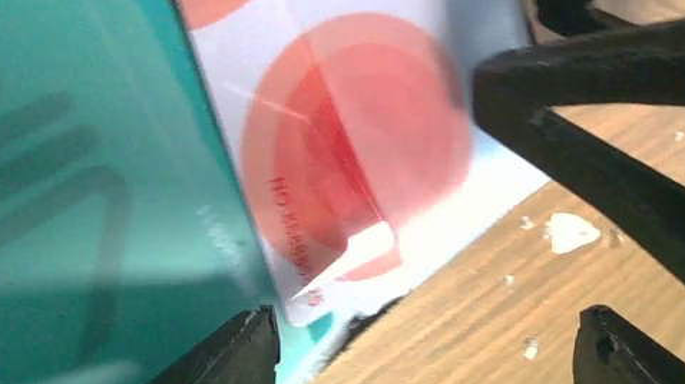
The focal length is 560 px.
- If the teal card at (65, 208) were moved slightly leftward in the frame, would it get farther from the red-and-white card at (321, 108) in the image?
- Yes.
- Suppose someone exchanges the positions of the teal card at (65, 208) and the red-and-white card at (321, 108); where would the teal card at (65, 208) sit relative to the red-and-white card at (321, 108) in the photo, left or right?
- Right.
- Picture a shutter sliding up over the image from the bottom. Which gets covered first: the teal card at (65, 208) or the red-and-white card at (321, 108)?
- The teal card.
